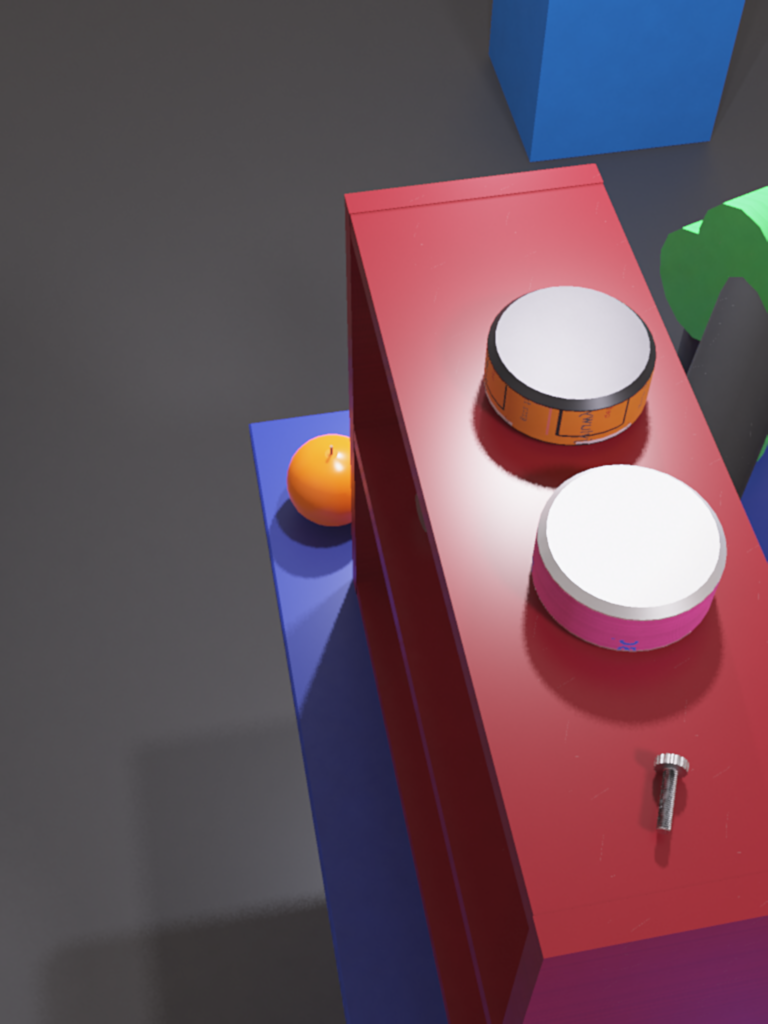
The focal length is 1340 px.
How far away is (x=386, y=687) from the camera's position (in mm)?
1035

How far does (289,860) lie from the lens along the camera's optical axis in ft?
5.425

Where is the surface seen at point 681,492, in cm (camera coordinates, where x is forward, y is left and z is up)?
(61.3, -13.7, 0.9)

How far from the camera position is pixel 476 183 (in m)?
0.791

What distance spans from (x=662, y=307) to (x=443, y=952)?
151.6cm

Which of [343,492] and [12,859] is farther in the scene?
[12,859]

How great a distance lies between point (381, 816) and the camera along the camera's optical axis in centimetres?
99.0

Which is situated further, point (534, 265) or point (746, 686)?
point (534, 265)

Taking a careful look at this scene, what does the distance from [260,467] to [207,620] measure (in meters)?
0.714

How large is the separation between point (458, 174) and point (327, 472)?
4.772 feet

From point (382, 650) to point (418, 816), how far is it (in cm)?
14.1

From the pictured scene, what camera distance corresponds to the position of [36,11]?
2.701 metres

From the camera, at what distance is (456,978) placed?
90.4 centimetres

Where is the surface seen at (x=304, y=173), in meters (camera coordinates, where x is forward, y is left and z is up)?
(2.414, 0.144, 0.611)

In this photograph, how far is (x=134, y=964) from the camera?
5.174 feet

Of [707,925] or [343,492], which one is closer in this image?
[707,925]

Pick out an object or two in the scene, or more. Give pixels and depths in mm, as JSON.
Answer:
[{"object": "bolt", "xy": [670, 775], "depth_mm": 558}]

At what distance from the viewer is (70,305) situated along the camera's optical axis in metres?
2.214
